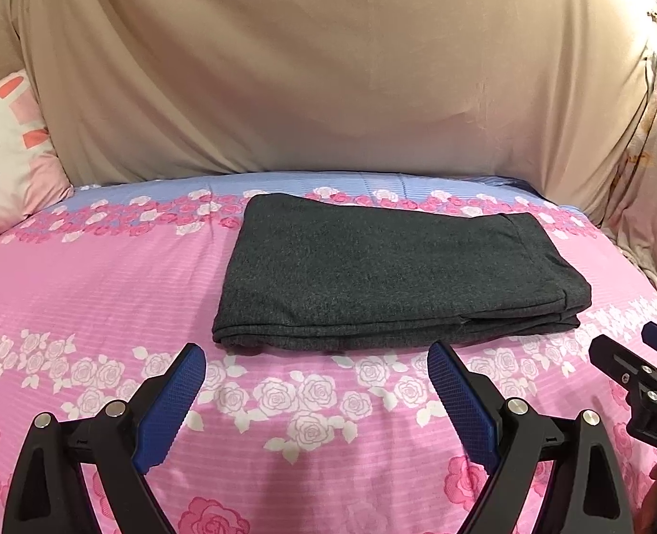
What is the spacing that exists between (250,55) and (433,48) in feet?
0.862

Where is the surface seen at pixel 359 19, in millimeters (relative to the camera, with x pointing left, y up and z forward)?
(-45, 333, 292)

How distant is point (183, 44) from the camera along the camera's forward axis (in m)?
0.297

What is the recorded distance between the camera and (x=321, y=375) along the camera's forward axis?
18.3 centimetres

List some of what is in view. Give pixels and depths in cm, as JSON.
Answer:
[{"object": "pink rose-print bed sheet", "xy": [76, 308], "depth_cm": 20.1}, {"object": "beige cloth", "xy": [316, 64], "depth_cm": 34.1}]

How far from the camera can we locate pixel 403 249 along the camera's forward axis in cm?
25.6

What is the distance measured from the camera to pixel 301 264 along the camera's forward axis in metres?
0.238

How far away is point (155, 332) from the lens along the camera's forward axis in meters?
0.197

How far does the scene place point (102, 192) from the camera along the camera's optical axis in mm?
448

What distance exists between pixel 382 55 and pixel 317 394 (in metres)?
0.416

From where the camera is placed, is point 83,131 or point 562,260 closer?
point 562,260

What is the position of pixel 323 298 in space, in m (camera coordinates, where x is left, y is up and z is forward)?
(0.003, -0.020, 0.187)

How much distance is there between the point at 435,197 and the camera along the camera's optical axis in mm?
462

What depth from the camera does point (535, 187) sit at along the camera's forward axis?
525mm

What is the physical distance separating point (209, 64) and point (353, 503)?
0.501 m

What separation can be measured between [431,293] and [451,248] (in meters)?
0.088

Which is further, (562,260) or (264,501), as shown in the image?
(562,260)

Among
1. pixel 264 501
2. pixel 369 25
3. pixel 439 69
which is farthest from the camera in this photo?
pixel 439 69
